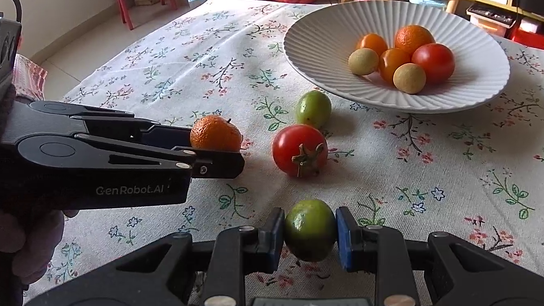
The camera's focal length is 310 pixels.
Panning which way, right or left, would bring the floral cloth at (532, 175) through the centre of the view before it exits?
Right.
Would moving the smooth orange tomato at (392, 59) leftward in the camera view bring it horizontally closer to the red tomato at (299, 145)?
Yes.
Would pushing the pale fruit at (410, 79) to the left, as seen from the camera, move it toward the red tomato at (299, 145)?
Yes.
